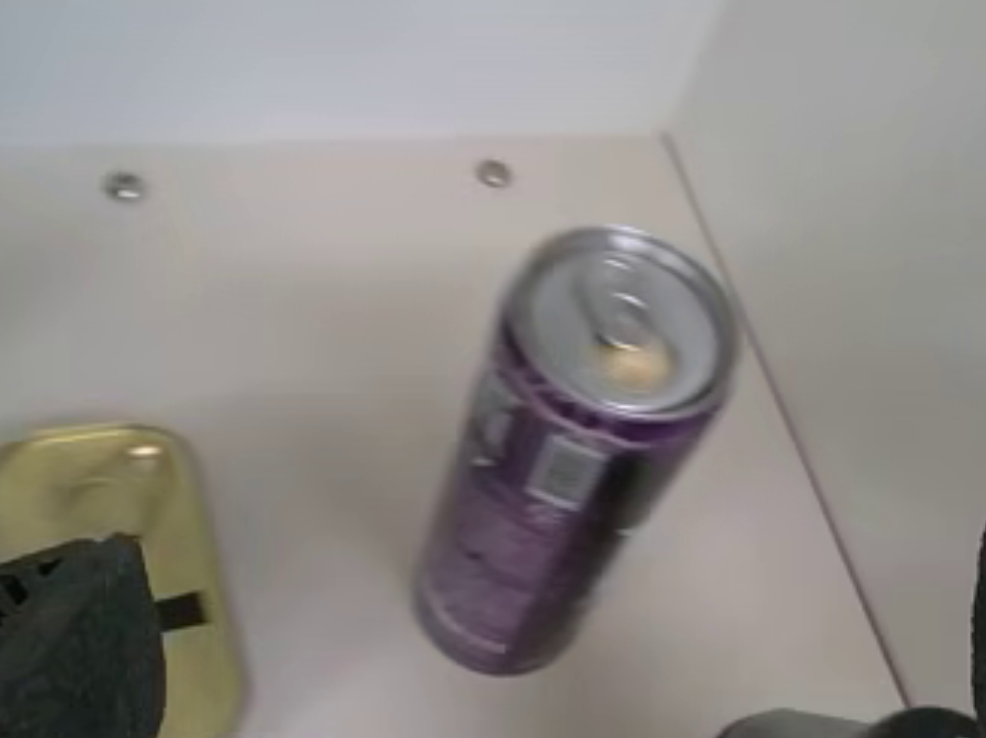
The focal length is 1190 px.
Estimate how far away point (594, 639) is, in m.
0.402
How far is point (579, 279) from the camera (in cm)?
27.4
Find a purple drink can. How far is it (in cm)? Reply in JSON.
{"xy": [612, 346], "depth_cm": 26.9}
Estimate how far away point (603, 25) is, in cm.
46.8
